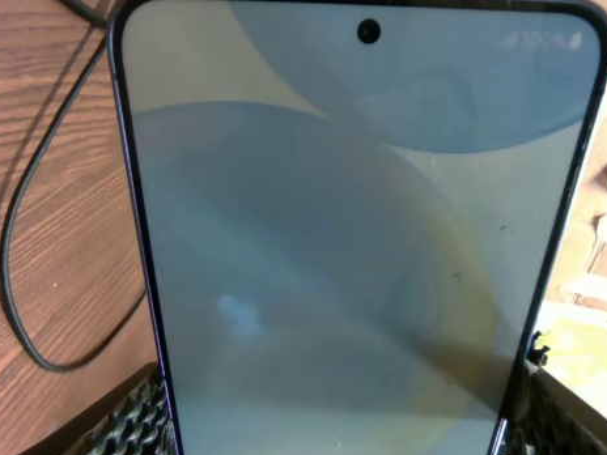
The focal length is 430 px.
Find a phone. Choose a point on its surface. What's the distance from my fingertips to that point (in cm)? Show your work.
Where the fingertips would meet: pixel (319, 386), depth ≈ 9.5 cm
Phone: pixel (355, 132), depth ≈ 7.1 cm
Ahead = object depth - fingertip depth = 7.1 - 9.5 = -2.4 cm
Right of the fingertips ≈ 0.6 cm
Down from the fingertips ≈ -5.1 cm
Straight-line distance = √(ahead² + right² + down²) = √((-2.4)² + 0.6² + (-5.1)²) = 5.7 cm
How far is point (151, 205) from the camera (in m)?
0.07
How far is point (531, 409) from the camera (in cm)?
7.5
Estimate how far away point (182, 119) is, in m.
0.07
